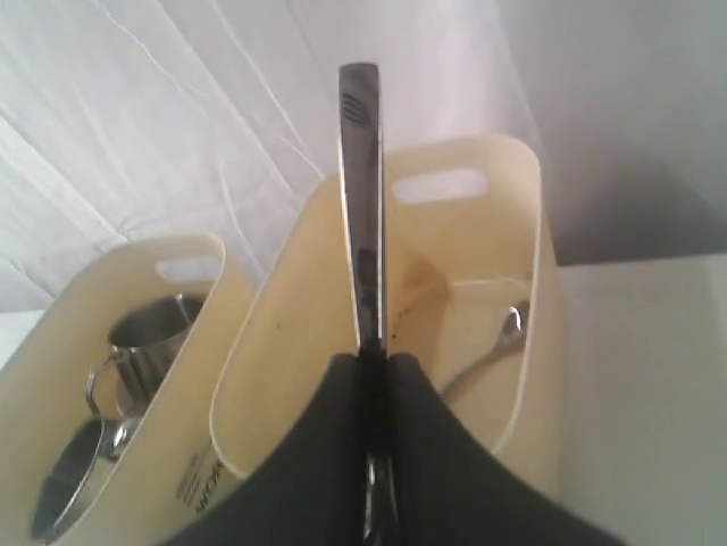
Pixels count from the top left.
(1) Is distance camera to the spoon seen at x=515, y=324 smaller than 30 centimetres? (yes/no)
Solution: no
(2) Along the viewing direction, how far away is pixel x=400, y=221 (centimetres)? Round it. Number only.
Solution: 48
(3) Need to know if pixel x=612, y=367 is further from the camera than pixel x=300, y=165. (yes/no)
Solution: no
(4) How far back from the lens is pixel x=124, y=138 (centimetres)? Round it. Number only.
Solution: 60
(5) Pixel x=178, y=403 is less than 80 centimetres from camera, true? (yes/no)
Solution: yes
